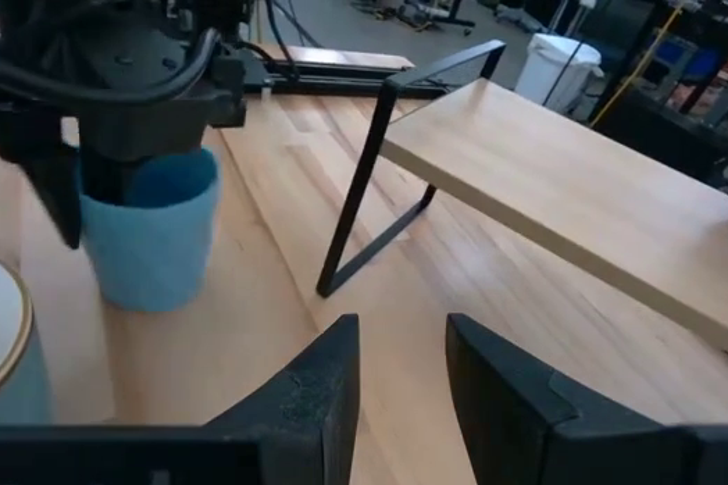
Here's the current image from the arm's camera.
Could you work out how far sideways the hand has to go to line up with the blue mug near (147, 235)? Measure in cm. Tell me briefly.
13.5 centimetres to the left.

How far must the jaws travel forward to reach the level of the blue mug near (147, 235)? Measure in cm. Tell me briefly.
Estimated 14.9 centimetres.

